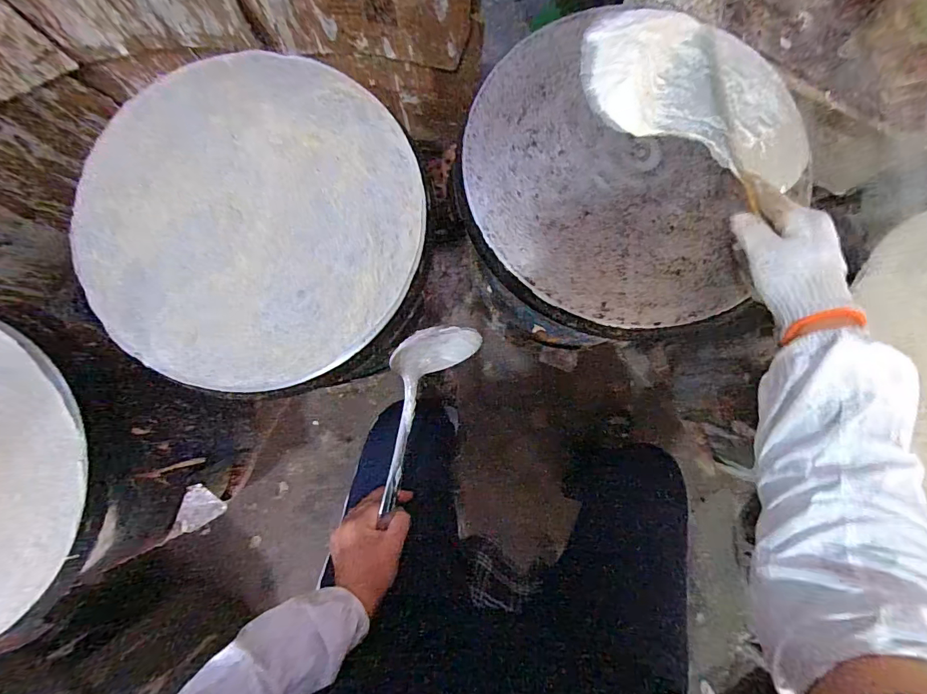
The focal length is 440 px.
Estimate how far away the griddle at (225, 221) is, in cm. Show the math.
Edges: (71, 221), (427, 221)
Real size ≈ 40.3 cm
Size in the image = 427 - 71 = 356 px
Depth = focal length · real size / size in the image = 440 · 40.3 / 356 = 49.8 cm
